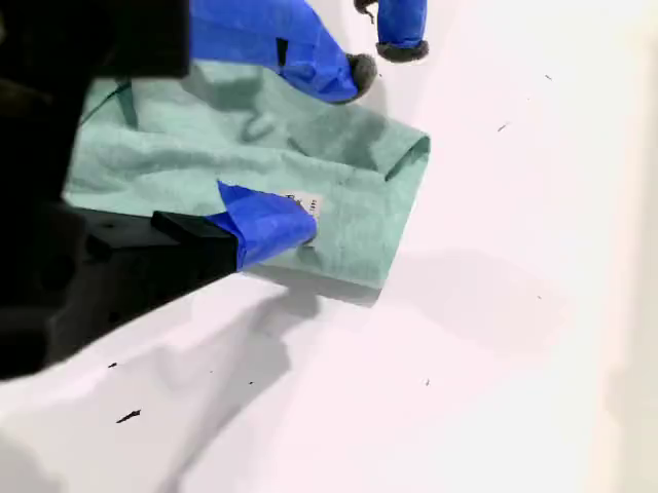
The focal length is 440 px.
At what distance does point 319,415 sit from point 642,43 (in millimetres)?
276

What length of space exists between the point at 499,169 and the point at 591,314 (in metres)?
0.08

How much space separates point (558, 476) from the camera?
15.8 centimetres

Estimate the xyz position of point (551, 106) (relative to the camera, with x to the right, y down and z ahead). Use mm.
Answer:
(101, -73, 227)

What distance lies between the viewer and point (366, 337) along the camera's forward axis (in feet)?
0.55

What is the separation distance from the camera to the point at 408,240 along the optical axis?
0.609ft

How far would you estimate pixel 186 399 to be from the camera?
0.15 m

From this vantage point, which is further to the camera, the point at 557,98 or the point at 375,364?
the point at 557,98

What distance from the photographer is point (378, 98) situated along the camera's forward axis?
0.699 ft

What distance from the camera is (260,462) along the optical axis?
0.479 feet

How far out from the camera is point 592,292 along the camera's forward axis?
18.9cm

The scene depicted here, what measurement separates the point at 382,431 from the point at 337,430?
0.02m

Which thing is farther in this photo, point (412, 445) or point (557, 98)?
point (557, 98)

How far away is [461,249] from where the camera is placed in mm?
188

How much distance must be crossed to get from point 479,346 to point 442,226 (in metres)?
0.06

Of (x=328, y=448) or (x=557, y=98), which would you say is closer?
(x=328, y=448)

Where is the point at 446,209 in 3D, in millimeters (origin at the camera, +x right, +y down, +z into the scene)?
(42, -14, 194)
